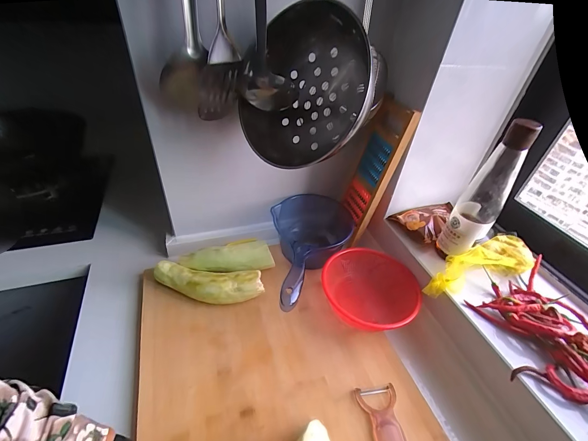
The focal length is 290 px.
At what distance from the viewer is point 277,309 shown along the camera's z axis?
0.533m

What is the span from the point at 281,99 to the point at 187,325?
0.401 m

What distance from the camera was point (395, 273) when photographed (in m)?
0.554

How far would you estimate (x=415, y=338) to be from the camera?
1.889 feet

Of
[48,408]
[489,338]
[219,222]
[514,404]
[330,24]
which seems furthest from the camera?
[219,222]

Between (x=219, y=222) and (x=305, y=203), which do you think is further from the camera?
(x=219, y=222)

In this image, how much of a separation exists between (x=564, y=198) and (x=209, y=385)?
2.301 feet

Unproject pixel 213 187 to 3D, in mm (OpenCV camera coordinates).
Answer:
(-189, -77, 679)

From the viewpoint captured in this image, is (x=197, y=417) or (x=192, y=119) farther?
(x=192, y=119)

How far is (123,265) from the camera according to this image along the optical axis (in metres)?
0.614

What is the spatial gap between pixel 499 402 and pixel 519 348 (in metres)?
0.153

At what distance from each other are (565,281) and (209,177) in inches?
28.17

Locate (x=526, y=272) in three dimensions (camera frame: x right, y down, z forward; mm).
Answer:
(408, 92, 511)

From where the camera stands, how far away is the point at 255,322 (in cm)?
51.3

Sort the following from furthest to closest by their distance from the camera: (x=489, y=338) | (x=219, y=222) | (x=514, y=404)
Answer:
(x=219, y=222) > (x=514, y=404) > (x=489, y=338)

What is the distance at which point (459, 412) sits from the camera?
562 millimetres

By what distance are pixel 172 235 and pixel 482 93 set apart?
0.648 m

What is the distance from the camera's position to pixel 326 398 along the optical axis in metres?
0.437

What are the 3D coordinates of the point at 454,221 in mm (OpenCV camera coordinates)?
(276, 2, 502)

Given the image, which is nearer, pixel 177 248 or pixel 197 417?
pixel 197 417

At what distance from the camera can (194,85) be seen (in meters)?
0.422

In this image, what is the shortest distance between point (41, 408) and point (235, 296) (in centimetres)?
28.8

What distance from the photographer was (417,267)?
0.709 meters
